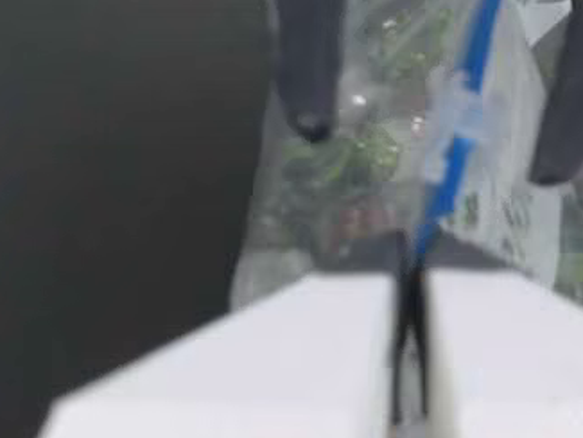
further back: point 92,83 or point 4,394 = Point 92,83
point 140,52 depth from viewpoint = 35.6 centimetres
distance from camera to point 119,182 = 32.5 centimetres
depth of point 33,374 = 28.8 centimetres
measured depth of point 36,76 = 35.2 centimetres
